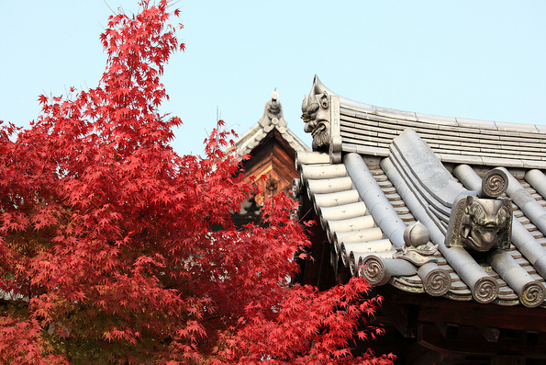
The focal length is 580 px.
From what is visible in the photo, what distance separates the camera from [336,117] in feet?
22.9

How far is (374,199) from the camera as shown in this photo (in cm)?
645

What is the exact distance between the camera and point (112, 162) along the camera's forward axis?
17.0 feet

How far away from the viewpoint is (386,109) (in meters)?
7.67

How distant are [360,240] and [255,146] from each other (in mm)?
10030

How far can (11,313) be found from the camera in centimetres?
515

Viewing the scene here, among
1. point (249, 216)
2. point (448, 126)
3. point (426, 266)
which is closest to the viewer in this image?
point (426, 266)

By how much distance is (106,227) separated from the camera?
16.6ft

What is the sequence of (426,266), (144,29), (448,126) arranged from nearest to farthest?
(426,266) < (144,29) < (448,126)

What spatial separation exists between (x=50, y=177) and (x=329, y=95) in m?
3.53

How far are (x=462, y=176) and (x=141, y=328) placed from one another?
4152 millimetres

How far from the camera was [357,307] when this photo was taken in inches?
216

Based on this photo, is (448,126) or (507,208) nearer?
(507,208)

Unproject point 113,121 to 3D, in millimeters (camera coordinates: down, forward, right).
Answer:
(-601, 5774, -1585)

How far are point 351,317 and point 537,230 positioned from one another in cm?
248

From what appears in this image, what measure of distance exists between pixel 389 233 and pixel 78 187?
3009 mm

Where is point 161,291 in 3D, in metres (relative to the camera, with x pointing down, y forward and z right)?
(0.94, 5.00, -0.95)

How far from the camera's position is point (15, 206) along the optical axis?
17.4 ft

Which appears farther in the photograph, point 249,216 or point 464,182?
point 249,216

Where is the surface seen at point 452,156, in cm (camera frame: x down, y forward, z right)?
(-32, 721, 223)

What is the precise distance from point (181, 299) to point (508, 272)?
9.70 feet

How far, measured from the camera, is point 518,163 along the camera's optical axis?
730cm

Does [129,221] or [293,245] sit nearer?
[129,221]
